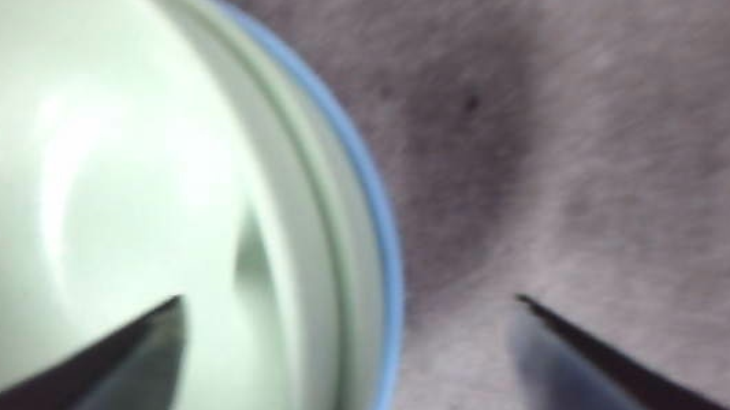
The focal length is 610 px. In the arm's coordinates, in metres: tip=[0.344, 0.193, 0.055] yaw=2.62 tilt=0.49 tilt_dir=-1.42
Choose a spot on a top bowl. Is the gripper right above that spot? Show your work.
Top bowl: pixel (55, 181)
Going straight down, the gripper lands at: (396, 285)
Offset right in the image ≈ -0.089 m
Offset up in the image ≈ 0.027 m
Image right, in the arm's axes = (cos(yaw), sin(yaw)) = (cos(2.62), sin(2.62)) = (-0.867, 0.498)
Image up, in the arm's axes = (-sin(yaw), cos(yaw)) = (-0.498, -0.867)
Move = offset right × image right + offset up × image up = -0.089 × (-0.867, 0.498) + 0.027 × (-0.498, -0.867) = (0.064, -0.068) m
New position = tip + move = (0.344, 0.193) + (0.064, -0.068) = (0.408, 0.125) m
Distance to move = √(0.064² + (-0.068)²) = 0.093 m
Lined up (within 0.02 m)? 0.093 ≥ 0.02, so no
